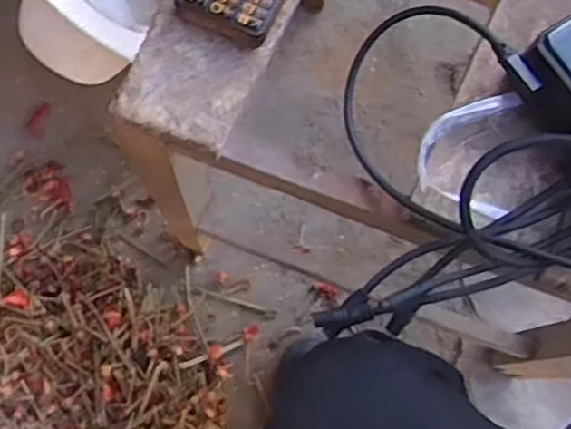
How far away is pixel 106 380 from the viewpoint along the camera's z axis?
0.73m

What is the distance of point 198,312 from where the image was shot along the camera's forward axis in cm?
80.7

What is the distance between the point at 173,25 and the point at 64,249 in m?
0.46

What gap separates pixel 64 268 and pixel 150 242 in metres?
0.10

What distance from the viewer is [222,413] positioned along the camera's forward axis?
77.7 centimetres

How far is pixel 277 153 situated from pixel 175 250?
418 mm

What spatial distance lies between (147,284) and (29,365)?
0.482 ft

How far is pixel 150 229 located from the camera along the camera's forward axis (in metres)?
0.82

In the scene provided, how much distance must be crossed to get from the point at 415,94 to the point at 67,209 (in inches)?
17.08

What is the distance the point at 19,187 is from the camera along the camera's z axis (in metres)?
0.83

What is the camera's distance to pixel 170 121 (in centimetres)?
40.8

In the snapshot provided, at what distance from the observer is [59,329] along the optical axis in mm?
756

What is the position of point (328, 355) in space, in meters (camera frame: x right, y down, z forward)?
(0.022, 0.076, 0.404)

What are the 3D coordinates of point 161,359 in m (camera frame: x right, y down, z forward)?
(-0.131, 0.150, 0.762)

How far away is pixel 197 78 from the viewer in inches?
16.31

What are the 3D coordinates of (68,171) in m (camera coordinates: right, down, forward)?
(-0.263, -0.052, 0.855)

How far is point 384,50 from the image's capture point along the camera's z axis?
882 mm
